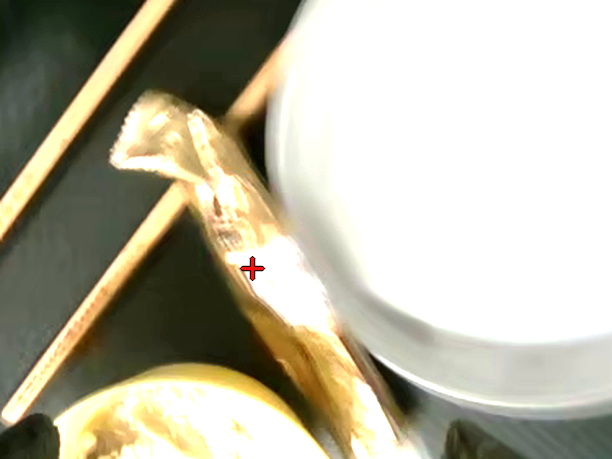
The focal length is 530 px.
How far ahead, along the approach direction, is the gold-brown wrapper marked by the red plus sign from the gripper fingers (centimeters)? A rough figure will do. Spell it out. nine centimetres
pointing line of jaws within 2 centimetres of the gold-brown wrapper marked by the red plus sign yes
